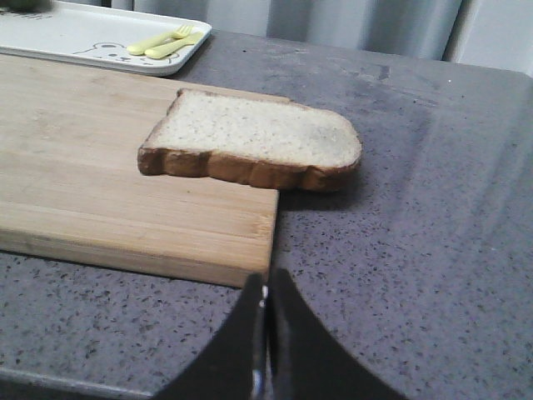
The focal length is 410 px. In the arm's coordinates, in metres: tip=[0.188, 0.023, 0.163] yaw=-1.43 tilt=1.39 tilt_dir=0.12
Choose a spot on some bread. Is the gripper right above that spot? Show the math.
Bread: at (253, 140)
Spot straight below the gripper: below the picture
Error right in the picture ≈ -0.008 m
Error up in the picture ≈ 0.162 m
Picture right, in the arm's axes = (cos(yaw), sin(yaw)) = (cos(-1.43), sin(-1.43)) = (0.140, -0.990)
Picture up, in the arm's axes = (-sin(yaw), cos(yaw)) = (0.990, 0.140)
Move = error right × picture right + error up × picture up = -0.008 × (0.140, -0.990) + 0.162 × (0.990, 0.140) = (0.159, 0.031) m
New position = tip + move = (0.188, 0.023) + (0.159, 0.031) = (0.347, 0.054) m
Distance to move = √(0.159² + 0.031²) = 0.162 m
Lined up (within 0.02 m)? 0.162 ≥ 0.02, so no
